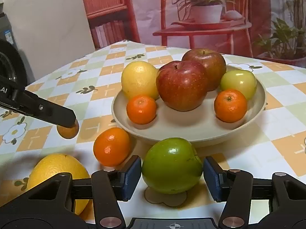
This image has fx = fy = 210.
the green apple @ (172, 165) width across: 0.042 meters
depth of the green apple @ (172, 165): 0.133 meters
